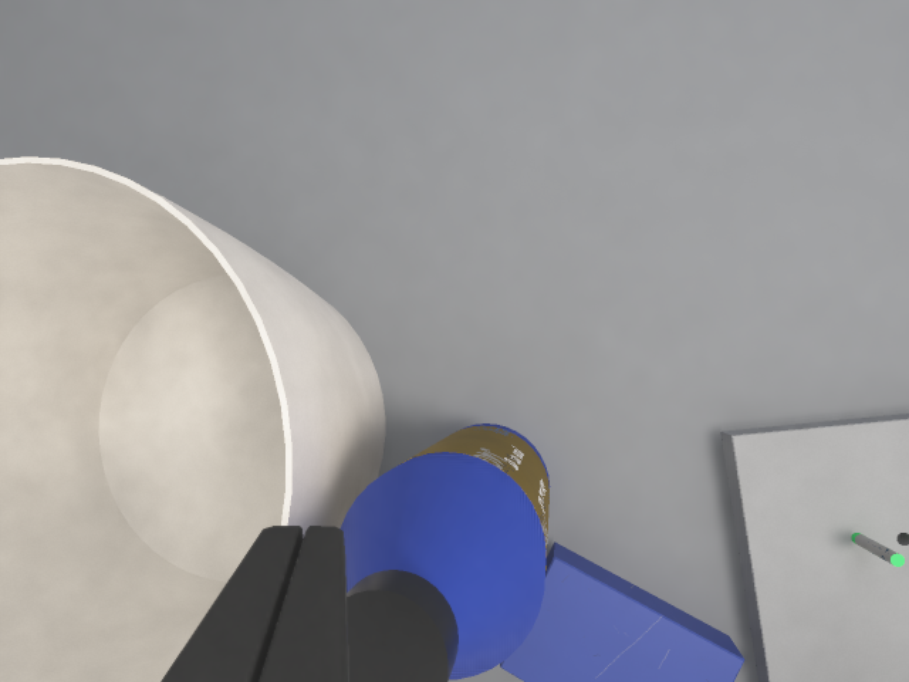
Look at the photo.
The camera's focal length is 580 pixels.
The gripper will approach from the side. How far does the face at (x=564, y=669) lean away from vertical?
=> 90 degrees
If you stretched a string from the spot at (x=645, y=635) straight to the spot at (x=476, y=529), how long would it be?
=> 16.5 cm
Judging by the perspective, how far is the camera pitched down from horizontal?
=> 79 degrees
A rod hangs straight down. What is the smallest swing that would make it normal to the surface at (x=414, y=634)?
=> 0 degrees
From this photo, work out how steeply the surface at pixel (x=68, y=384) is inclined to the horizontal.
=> 82 degrees
